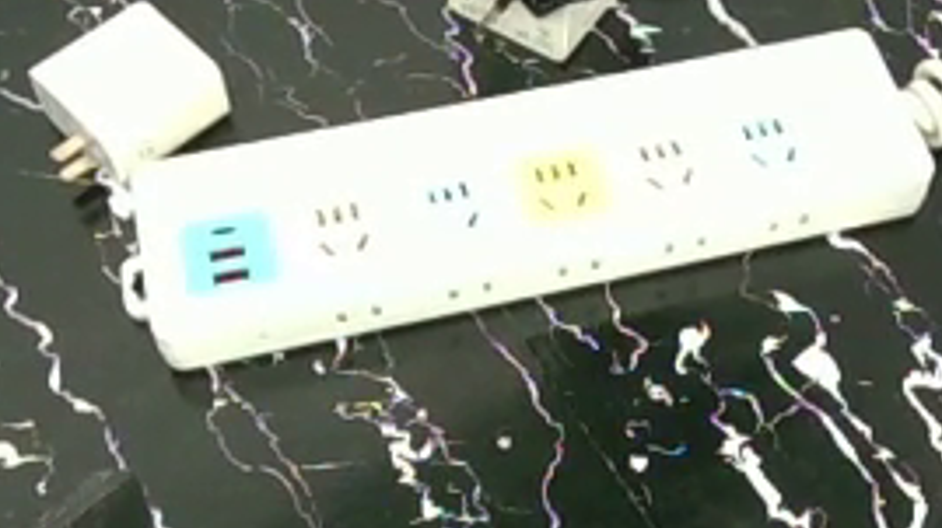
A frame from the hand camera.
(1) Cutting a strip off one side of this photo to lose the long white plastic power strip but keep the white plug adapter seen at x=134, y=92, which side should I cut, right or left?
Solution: right
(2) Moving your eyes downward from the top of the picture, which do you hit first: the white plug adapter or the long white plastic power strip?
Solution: the white plug adapter
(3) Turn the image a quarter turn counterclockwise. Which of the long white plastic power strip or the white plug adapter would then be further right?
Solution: the long white plastic power strip
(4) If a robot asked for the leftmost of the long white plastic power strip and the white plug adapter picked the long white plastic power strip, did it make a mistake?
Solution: yes
